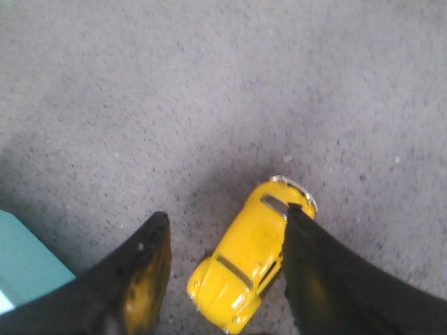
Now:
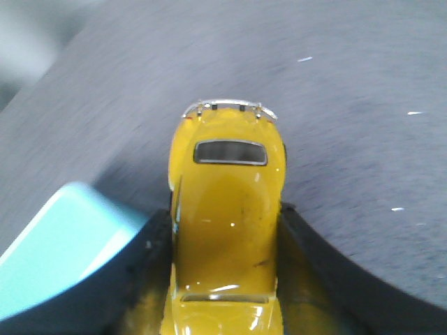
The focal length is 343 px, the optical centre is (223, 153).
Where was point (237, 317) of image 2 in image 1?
out of view
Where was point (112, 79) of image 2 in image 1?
out of view
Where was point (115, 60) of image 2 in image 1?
out of view
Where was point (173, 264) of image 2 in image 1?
on the gripper
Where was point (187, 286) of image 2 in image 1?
out of view
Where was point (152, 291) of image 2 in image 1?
on the gripper
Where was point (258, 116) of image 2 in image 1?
moved
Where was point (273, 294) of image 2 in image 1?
moved
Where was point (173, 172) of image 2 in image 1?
moved
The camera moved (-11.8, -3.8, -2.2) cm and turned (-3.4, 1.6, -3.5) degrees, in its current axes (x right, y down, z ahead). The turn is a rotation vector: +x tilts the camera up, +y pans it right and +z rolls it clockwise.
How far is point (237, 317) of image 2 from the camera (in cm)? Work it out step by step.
Match in image 1: out of view, so can't triangulate
Depth ≈ 10.9 cm
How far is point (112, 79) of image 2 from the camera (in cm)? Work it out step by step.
Match in image 1: out of view, so can't triangulate
Depth ≈ 34.8 cm
